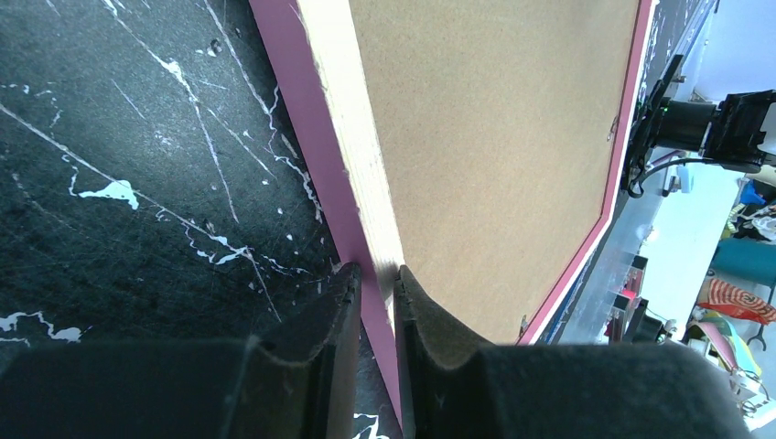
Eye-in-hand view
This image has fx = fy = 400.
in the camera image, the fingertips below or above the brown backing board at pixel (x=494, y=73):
Below
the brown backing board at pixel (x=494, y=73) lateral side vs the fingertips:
Right
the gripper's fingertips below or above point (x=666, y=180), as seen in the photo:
Below
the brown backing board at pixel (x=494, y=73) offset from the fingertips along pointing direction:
0.087 m
